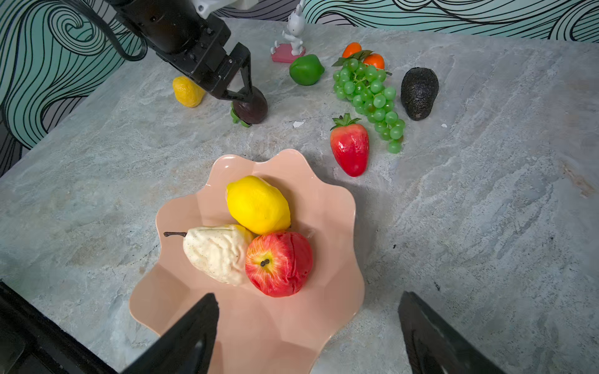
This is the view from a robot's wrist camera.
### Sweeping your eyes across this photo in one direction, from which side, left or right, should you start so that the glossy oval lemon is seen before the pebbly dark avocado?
Left

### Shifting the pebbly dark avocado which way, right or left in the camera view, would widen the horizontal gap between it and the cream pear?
Right

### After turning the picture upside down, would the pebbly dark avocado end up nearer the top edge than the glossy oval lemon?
No

